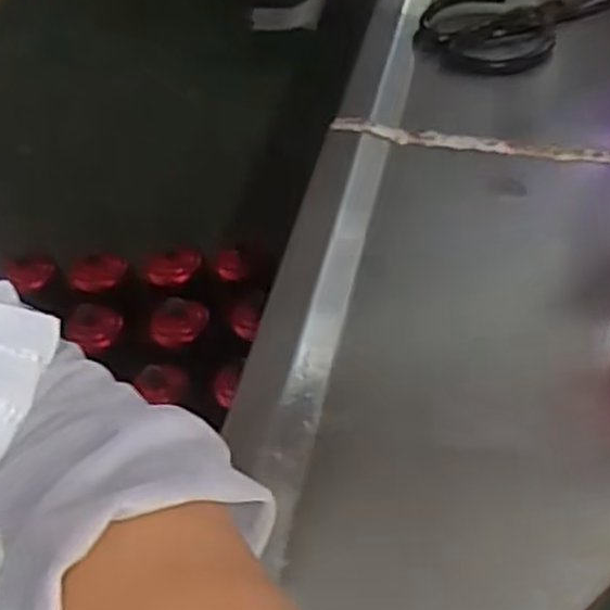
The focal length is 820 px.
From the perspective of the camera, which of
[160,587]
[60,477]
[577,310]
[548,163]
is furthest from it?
[577,310]

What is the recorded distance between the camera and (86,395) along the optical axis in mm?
322

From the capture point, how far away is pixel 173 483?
0.279 metres

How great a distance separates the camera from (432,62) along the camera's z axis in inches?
24.97

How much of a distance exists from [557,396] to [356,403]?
0.171m

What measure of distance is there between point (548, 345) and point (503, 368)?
0.047m

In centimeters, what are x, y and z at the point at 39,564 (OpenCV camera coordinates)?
(-7.9, 7.9, 25.8)

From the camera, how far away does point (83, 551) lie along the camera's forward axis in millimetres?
256

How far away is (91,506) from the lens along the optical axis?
261 millimetres

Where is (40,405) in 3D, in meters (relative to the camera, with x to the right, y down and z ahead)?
(-0.094, 0.037, 0.310)

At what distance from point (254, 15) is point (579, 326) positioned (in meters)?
1.862

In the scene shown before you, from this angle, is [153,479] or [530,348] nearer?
[153,479]

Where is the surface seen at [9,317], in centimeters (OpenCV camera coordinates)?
(-10.9, 0.5, 32.7)

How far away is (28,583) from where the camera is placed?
0.856 feet

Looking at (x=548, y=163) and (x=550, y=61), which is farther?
(x=550, y=61)

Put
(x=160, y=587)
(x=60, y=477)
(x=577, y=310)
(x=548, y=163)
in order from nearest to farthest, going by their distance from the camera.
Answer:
1. (x=160, y=587)
2. (x=60, y=477)
3. (x=548, y=163)
4. (x=577, y=310)

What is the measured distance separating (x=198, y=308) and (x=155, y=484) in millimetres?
795

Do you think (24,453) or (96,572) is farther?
(24,453)

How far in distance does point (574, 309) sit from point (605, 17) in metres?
0.260

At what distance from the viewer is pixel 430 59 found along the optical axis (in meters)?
0.637

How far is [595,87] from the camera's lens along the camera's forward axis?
1.949ft

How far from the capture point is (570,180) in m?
0.549

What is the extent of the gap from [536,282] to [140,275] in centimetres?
68.1
